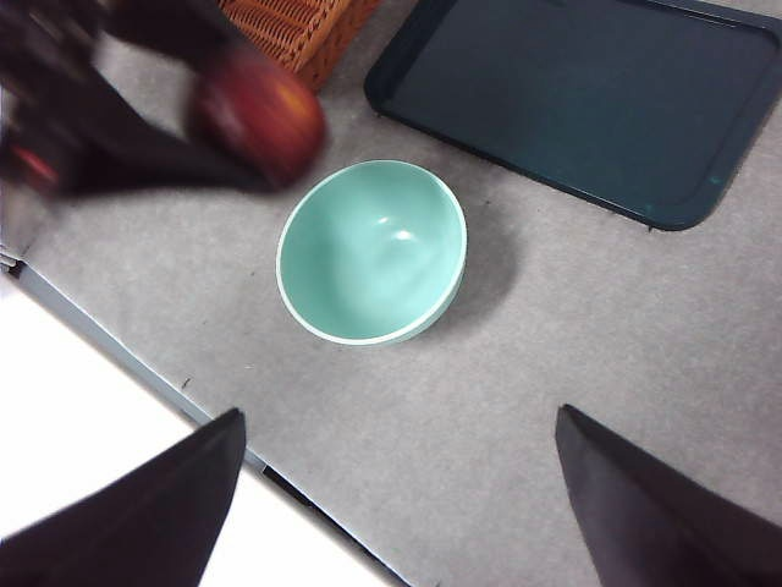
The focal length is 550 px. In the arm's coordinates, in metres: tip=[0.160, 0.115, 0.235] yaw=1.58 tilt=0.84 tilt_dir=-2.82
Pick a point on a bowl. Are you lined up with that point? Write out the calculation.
Bowl: pixel (373, 247)
Going straight down, the gripper lands at: (519, 493)
Error right in the image ≈ -0.088 m
Error up in the image ≈ 0.162 m
Image right, in the arm's axes = (cos(yaw), sin(yaw)) = (cos(1.58), sin(1.58)) = (-0.009, 1.000)
Image up, in the arm's axes = (-sin(yaw), cos(yaw)) = (-1.000, -0.009)
Move = error right * image right + error up * image up = -0.088 * (-0.009, 1.000) + 0.162 * (-1.000, -0.009) = (-0.161, -0.089) m
Goal = tip + move = (0.160, 0.115) + (-0.161, -0.089) = (-0.001, 0.026) m
Distance to move = sqrt((-0.161)^2 + (-0.089)^2) = 0.184 m
Lined up (within 0.02 m)? 0.184 >= 0.02, so no
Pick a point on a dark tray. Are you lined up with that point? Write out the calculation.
Dark tray: pixel (631, 104)
Going straight down, the gripper lands at: (519, 493)
Error right in the image ≈ 0.093 m
Error up in the image ≈ 0.243 m
Image right, in the arm's axes = (cos(yaw), sin(yaw)) = (cos(1.58), sin(1.58)) = (-0.009, 1.000)
Image up, in the arm's axes = (-sin(yaw), cos(yaw)) = (-1.000, -0.009)
Move = error right * image right + error up * image up = 0.093 * (-0.009, 1.000) + 0.243 * (-1.000, -0.009) = (-0.244, 0.091) m
Goal = tip + move = (0.160, 0.115) + (-0.244, 0.091) = (-0.084, 0.206) m
Distance to move = sqrt((-0.244)^2 + 0.091^2) = 0.260 m
Lined up (within 0.02 m)? 0.260 >= 0.02, so no
